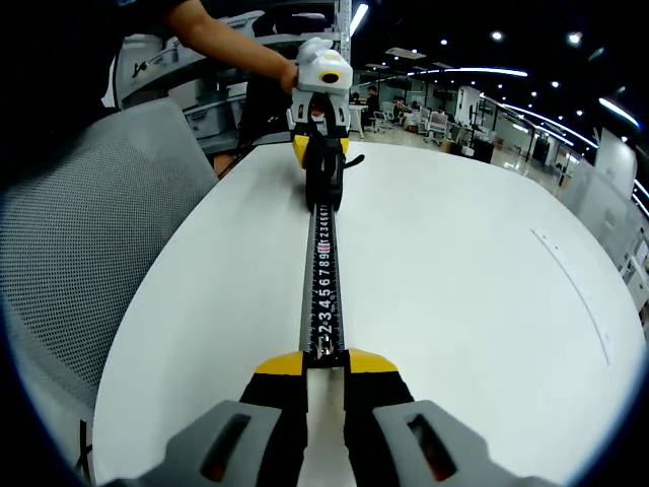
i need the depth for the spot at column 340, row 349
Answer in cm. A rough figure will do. around 12 cm
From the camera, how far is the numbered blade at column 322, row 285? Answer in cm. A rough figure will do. around 16 cm
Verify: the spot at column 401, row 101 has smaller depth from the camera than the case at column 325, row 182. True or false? false
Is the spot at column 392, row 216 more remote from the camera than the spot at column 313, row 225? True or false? true
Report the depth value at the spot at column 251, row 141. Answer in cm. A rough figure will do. around 96 cm
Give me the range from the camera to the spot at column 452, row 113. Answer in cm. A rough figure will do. around 429 cm
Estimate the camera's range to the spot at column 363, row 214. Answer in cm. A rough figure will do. around 26 cm
